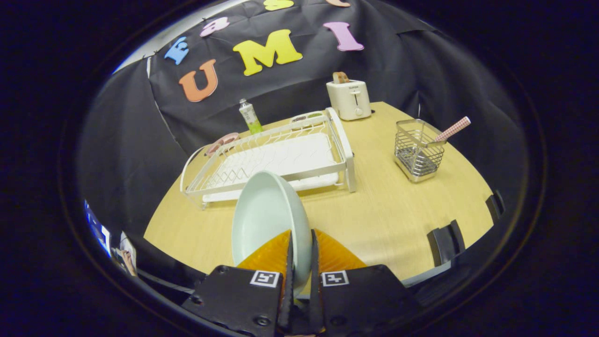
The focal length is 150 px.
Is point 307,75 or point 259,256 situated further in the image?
point 307,75

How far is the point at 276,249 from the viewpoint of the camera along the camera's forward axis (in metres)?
0.10

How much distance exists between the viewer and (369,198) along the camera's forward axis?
9.80 inches

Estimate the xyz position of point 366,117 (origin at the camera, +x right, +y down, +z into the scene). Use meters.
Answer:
(0.241, -0.242, 0.506)

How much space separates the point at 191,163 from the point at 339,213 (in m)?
0.91

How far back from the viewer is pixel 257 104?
29.81 inches

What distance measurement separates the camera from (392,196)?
0.23m

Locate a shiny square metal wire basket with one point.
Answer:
(418, 150)

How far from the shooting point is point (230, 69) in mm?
587

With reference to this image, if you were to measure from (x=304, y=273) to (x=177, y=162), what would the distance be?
1216 millimetres

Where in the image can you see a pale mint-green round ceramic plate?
[266,218]

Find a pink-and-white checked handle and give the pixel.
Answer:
[451,129]

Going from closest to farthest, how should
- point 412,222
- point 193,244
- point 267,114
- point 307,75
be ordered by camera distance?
point 412,222
point 193,244
point 307,75
point 267,114

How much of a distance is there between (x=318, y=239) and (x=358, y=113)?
20.14 inches

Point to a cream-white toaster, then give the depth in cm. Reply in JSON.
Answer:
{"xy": [349, 98], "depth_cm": 45.5}

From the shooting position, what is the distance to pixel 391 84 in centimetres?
62.5

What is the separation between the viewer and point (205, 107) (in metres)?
0.73

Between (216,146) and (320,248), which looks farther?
(216,146)

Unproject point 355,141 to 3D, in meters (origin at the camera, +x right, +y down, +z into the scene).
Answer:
(0.151, -0.105, 0.415)

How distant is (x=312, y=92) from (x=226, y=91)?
0.51 meters

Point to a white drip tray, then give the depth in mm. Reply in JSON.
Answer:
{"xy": [281, 161], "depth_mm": 409}

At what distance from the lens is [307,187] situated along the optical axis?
0.947ft
